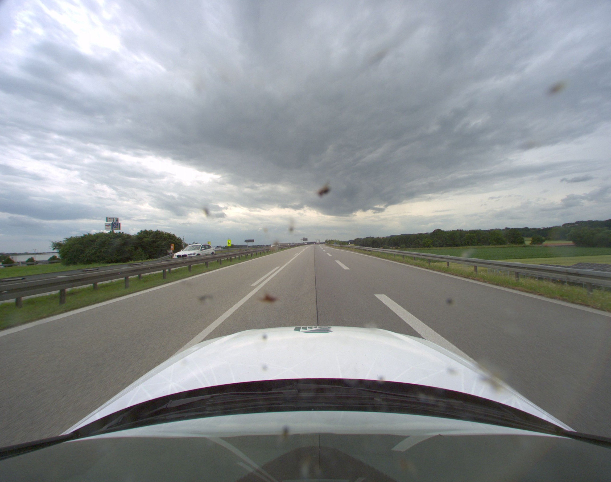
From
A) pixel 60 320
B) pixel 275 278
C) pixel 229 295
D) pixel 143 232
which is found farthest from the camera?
pixel 143 232

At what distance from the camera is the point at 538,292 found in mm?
6268

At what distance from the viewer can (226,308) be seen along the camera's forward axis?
530 cm

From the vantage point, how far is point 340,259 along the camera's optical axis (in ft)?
63.0

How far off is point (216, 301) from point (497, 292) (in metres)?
7.69

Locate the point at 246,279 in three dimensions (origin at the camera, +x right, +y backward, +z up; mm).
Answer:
(-2620, -9455, -1610)

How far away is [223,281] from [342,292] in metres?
4.95

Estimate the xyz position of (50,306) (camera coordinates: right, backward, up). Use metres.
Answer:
(-6.47, -5.71, -1.65)

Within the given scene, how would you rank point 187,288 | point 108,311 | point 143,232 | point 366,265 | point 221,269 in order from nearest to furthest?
point 108,311, point 187,288, point 221,269, point 366,265, point 143,232

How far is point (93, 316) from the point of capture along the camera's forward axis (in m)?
4.81

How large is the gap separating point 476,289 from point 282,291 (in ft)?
19.3

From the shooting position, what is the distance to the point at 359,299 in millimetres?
5976

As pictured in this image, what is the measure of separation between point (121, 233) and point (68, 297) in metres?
40.8

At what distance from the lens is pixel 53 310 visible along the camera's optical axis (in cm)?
515

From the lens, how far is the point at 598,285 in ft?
20.4

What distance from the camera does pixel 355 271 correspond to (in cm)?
1166

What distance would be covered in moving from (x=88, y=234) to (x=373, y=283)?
48034 mm

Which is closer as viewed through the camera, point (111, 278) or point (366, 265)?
point (111, 278)

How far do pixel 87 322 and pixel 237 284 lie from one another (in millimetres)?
4220

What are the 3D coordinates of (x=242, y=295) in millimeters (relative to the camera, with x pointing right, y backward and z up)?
(-1902, -6506, -1579)

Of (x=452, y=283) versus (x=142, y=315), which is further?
(x=452, y=283)

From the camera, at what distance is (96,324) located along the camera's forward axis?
434 centimetres

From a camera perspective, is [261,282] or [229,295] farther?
[261,282]
